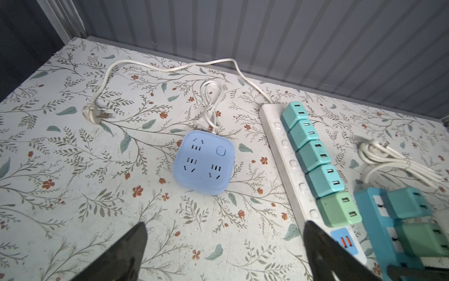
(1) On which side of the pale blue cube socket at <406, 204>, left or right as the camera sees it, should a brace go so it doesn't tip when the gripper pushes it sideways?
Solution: right
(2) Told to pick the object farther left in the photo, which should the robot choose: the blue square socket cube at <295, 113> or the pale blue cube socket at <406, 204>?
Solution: the blue square socket cube
